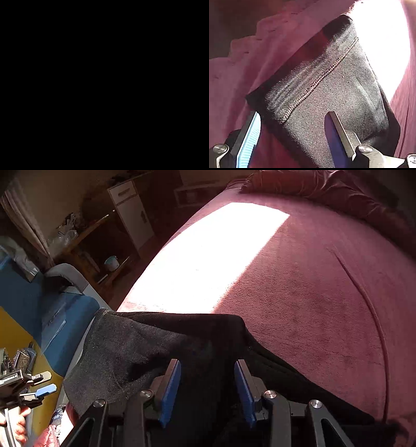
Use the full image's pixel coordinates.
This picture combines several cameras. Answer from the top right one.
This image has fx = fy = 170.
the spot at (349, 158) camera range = 0.082 metres
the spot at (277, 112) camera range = 0.153 metres
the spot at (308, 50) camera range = 0.201 metres
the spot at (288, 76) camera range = 0.171 metres
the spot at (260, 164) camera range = 0.151 metres
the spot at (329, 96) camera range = 0.203 metres
